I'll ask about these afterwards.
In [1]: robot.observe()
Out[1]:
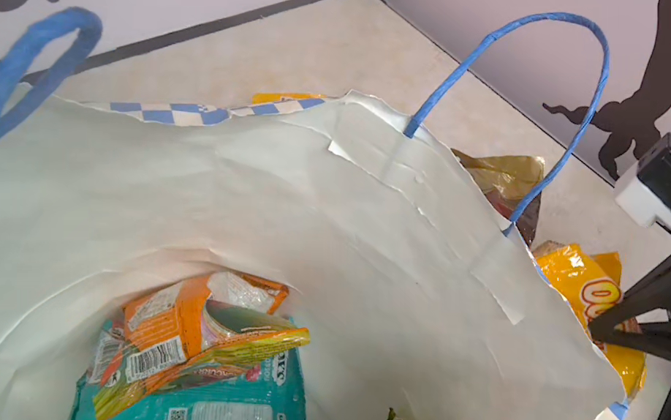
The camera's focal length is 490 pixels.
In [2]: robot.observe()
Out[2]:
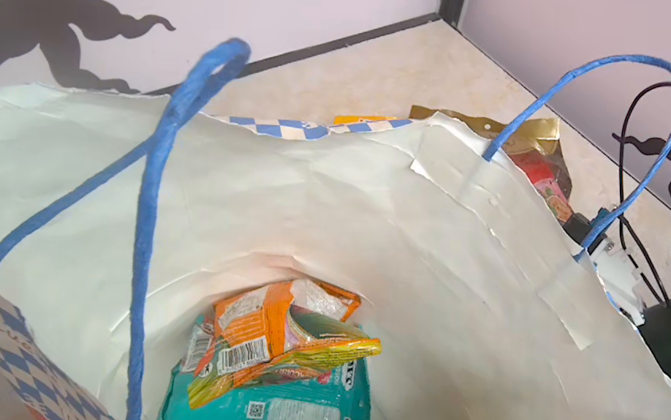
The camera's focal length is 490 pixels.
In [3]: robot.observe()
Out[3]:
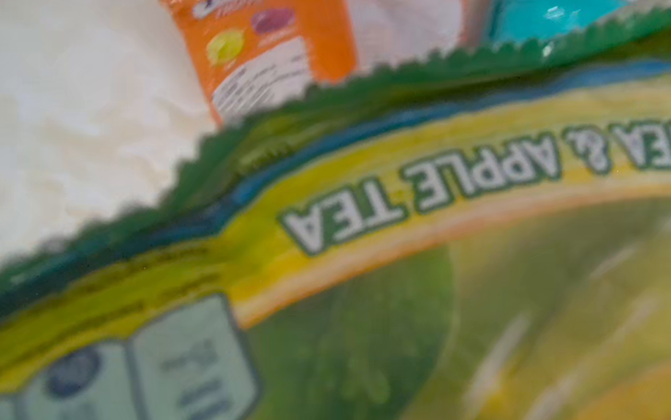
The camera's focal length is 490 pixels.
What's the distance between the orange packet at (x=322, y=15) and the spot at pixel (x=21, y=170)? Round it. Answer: It's about 6 inches.
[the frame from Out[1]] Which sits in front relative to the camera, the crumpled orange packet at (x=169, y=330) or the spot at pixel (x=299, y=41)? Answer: It's the crumpled orange packet at (x=169, y=330).
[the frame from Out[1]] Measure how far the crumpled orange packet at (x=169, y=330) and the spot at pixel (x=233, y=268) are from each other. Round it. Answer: The distance is about 4 inches.
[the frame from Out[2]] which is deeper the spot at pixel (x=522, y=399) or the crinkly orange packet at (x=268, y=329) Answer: Looks like the crinkly orange packet at (x=268, y=329).
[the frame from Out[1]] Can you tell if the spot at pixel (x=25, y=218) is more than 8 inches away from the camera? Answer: Yes
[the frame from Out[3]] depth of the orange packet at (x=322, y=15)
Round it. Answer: The orange packet at (x=322, y=15) sits about 8 inches away.
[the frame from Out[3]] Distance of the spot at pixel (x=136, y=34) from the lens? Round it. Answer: Somewhere near 10 inches.
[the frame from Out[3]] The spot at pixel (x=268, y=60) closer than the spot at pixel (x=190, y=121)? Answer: Yes
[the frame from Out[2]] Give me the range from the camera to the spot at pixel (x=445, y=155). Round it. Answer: Depth: 12 inches.
